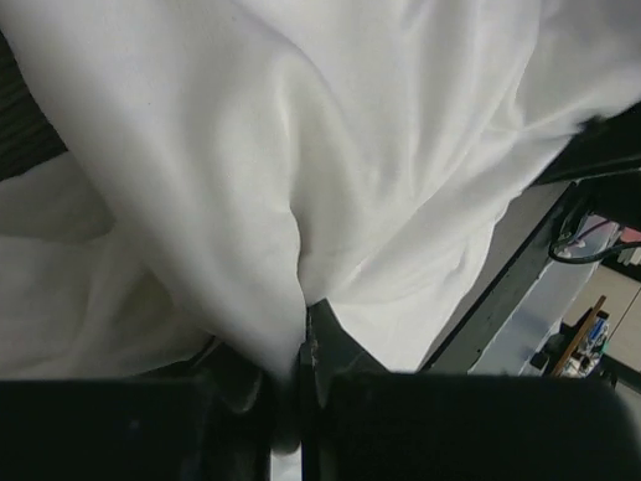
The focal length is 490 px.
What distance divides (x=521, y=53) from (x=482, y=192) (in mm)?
47

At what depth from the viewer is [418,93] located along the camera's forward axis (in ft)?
0.437

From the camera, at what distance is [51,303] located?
10.6cm

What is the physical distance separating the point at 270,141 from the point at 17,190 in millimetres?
53

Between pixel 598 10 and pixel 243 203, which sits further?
pixel 598 10

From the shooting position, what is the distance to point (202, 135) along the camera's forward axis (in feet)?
0.309

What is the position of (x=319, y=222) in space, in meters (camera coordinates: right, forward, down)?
(0.000, 0.125, -0.005)

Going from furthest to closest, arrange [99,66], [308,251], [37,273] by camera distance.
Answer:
[308,251] > [37,273] > [99,66]

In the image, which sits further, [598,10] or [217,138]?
[598,10]

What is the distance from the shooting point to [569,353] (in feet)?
9.015

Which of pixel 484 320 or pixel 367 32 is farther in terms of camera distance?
pixel 484 320

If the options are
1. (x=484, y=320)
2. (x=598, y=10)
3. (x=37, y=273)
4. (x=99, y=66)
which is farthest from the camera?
(x=484, y=320)

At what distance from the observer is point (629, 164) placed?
0.186 metres

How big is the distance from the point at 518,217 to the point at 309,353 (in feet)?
1.160

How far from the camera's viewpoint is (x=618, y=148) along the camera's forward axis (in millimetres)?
176

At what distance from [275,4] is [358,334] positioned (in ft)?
0.366

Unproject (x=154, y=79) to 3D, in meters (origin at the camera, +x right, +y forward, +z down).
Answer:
(-0.031, 0.089, -0.030)

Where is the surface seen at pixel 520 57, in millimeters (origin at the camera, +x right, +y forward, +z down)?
(62, 152, -57)

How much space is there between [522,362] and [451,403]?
91.2cm

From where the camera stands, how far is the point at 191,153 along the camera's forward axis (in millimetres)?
93

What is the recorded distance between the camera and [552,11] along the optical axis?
0.512ft

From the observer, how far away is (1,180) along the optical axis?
0.303ft
